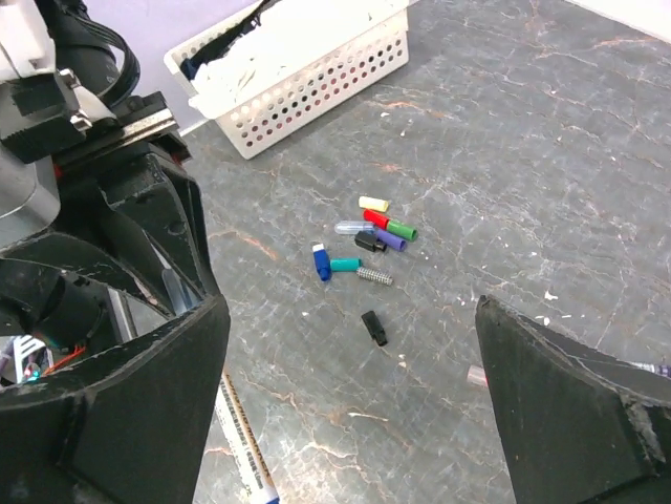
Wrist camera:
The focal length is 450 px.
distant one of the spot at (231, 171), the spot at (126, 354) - the spot at (231, 171)
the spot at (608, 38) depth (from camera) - 0.56 meters
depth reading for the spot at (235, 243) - 0.52 meters
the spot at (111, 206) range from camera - 0.17 meters
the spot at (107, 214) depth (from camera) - 0.20 meters
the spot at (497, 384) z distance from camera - 0.13 meters
